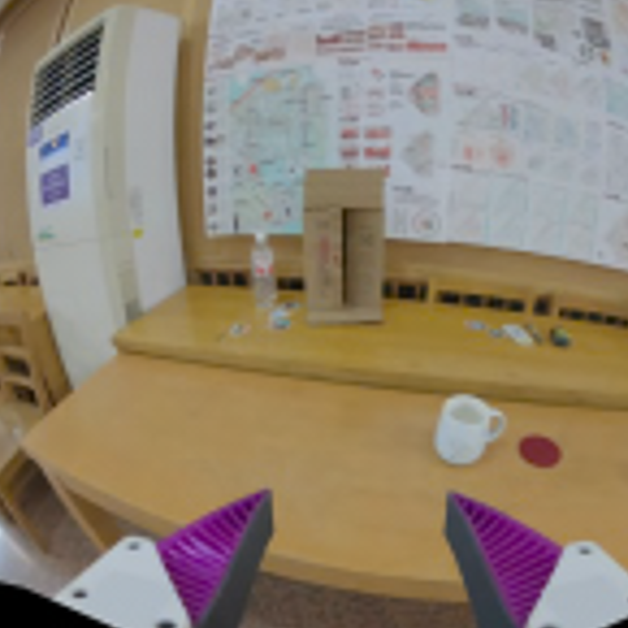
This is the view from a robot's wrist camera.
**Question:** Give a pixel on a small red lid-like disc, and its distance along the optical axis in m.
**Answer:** 543,443, 0.603 m

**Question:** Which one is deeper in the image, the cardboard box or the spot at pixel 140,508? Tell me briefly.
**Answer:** The cardboard box.

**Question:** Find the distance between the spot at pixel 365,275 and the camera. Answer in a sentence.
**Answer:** The spot at pixel 365,275 sits about 1.081 m away.

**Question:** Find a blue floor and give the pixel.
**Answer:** This photo doesn't show any blue floor.

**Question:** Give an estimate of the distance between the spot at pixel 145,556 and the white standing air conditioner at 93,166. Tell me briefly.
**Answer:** approx 1.159 m

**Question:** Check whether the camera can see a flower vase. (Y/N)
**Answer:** N

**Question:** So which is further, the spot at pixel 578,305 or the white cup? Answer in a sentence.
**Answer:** The farther one is the spot at pixel 578,305.

